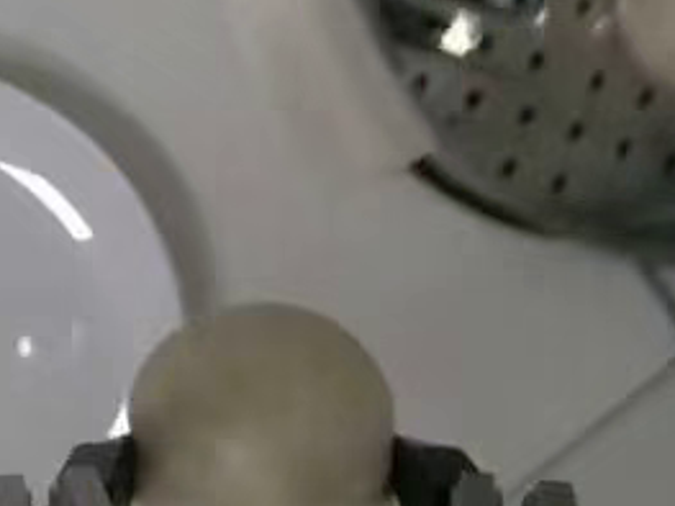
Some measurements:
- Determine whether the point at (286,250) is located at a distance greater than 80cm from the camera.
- no
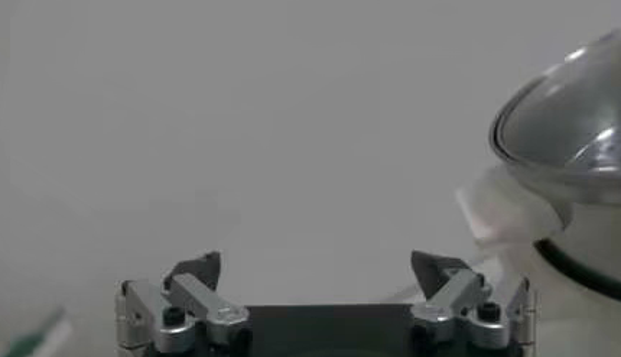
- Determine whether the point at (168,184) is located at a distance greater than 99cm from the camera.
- no
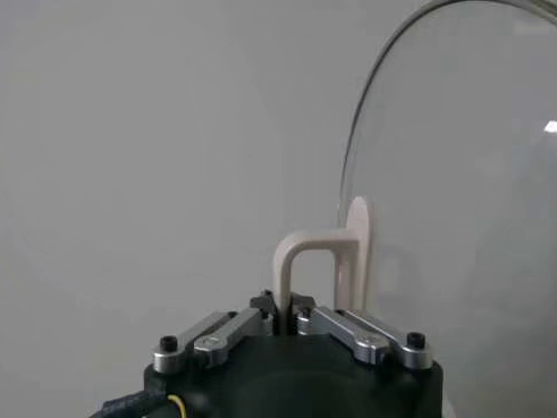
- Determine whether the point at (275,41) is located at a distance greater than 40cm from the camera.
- yes
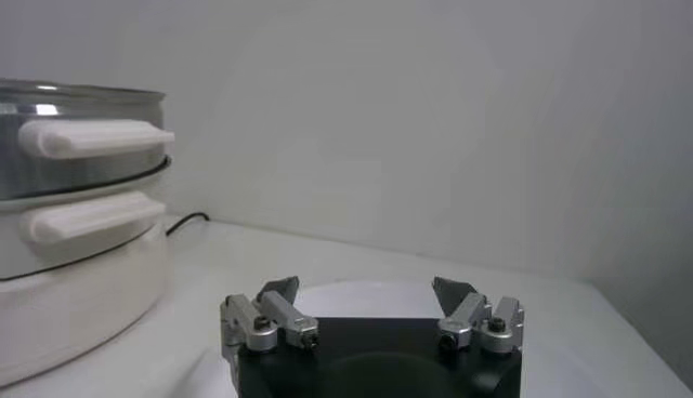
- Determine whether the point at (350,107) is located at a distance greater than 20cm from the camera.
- yes
